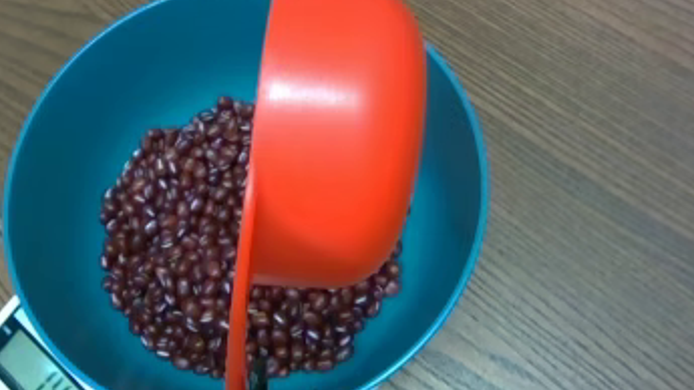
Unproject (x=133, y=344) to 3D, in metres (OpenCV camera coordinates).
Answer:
(-0.083, 0.058, 0.242)

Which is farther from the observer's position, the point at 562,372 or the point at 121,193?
the point at 562,372

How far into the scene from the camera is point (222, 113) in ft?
0.961

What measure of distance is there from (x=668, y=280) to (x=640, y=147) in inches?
2.67

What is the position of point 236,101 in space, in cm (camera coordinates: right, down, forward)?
(-5.1, -4.2, 29.6)

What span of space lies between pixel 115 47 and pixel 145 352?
12.1 cm

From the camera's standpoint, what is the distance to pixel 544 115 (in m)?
0.352

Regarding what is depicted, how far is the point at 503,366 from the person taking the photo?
0.300 m

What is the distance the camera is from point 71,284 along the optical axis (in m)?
0.236

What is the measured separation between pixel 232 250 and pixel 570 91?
0.665 ft

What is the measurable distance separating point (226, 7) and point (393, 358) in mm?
150

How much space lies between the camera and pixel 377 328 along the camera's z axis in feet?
0.844

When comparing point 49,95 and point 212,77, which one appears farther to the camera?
point 212,77

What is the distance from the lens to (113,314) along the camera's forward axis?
0.246m

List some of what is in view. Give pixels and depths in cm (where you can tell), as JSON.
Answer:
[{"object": "light blue bowl", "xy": [61, 173], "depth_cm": 24.8}, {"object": "red scoop", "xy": [336, 135]}]

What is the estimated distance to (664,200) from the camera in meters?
0.334

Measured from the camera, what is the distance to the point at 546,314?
12.19 inches

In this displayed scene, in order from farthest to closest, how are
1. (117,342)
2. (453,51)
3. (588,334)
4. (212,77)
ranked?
(453,51)
(588,334)
(212,77)
(117,342)
